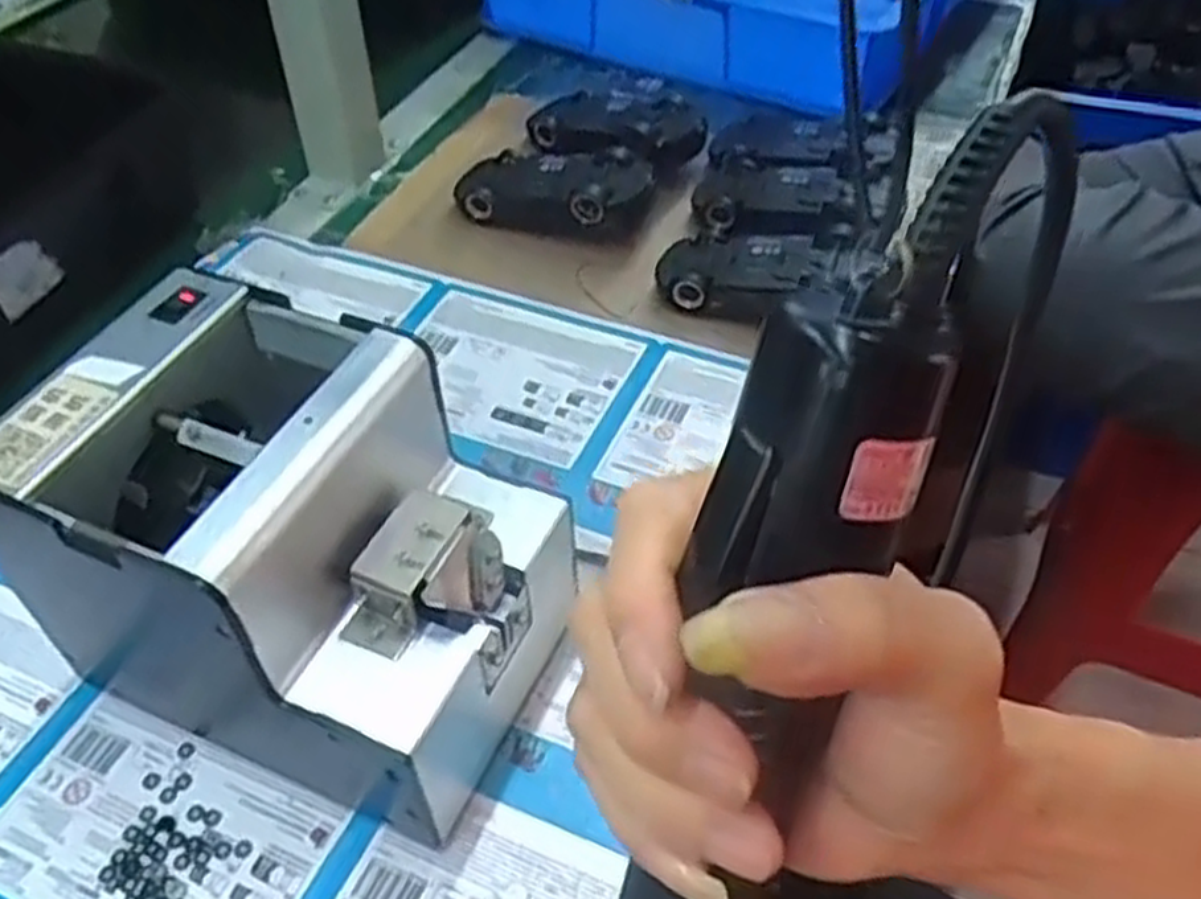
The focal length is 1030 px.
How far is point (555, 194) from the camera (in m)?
0.666
